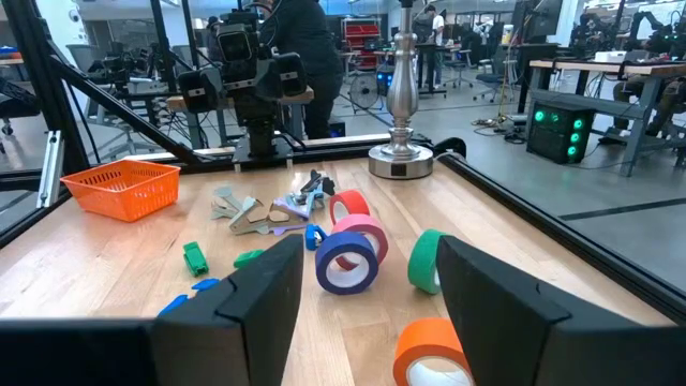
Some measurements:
Operator: At what distance from the camera does point x=389, y=217 appear?
Robot: ~51.1 cm
Operator: Distance from camera: which is greater, point x=470, y=184 or point x=219, y=327?
Robot: point x=470, y=184
Operator: distance from camera to point x=143, y=55?
Robot: ~218.5 cm
